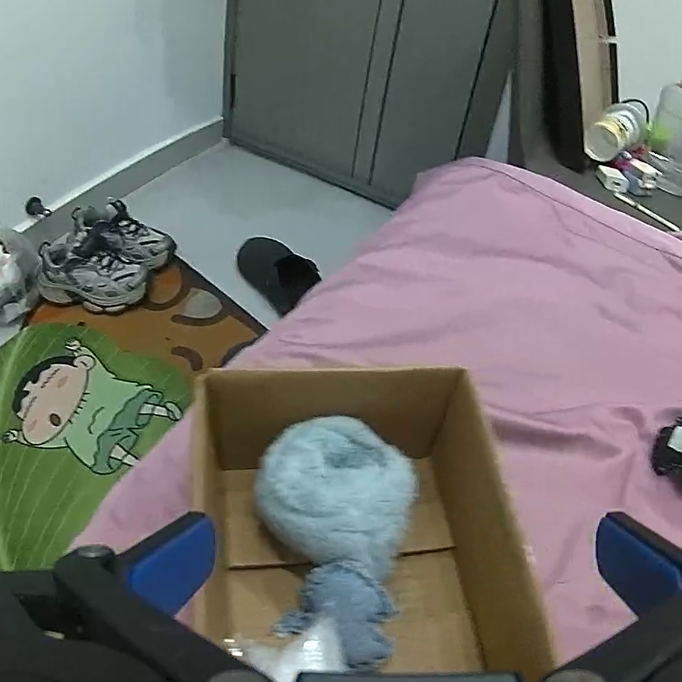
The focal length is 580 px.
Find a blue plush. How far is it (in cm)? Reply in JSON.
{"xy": [334, 491], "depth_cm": 29.4}
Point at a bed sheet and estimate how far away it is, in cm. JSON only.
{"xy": [589, 322], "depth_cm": 51.5}
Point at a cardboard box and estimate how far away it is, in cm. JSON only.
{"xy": [463, 589], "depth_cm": 33.8}
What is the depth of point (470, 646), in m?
0.317
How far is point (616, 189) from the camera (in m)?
0.791
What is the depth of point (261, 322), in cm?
108.9
